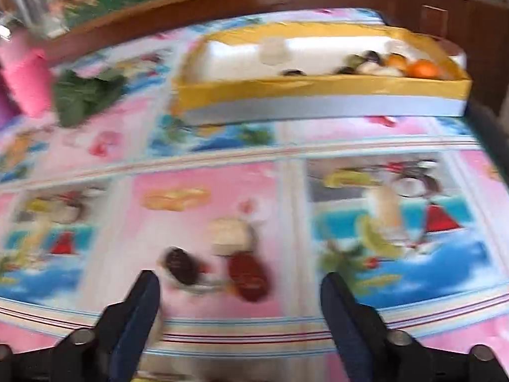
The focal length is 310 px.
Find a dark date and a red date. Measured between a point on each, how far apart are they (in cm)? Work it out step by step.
Dark date: pixel (181, 265), depth: about 18.7 cm
Red date: pixel (249, 275), depth: about 17.1 cm
Difference in the image plane: about 4.2 cm
Depth difference = 18.7 - 17.1 = 1.6 cm
Straight-line distance = sqrt(difference in the image plane^2 + depth difference^2) = sqrt(4.2^2 + 1.6^2) = 4.5 cm
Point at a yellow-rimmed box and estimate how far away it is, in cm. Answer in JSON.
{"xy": [318, 101], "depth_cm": 25.7}
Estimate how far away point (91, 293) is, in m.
0.190
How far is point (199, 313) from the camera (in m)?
0.171
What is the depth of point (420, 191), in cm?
20.1
